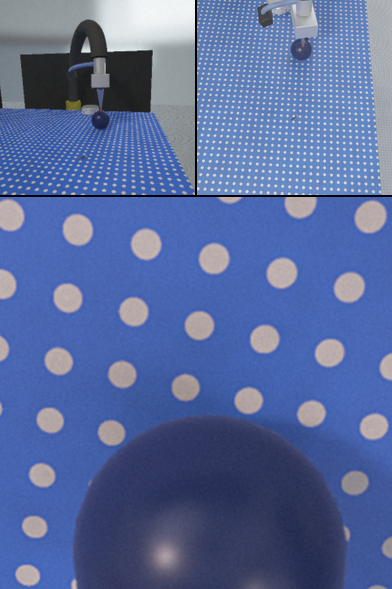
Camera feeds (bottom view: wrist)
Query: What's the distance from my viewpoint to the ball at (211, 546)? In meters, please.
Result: The ball at (211, 546) sits about 0.141 m away.
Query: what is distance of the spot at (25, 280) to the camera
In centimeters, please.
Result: 18.6 cm.
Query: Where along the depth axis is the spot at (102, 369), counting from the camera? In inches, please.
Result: Estimated at 7.6 in.
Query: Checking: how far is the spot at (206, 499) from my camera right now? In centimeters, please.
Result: Roughly 14.4 cm.
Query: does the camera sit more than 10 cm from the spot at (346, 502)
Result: Yep
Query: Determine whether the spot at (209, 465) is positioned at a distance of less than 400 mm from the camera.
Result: Yep
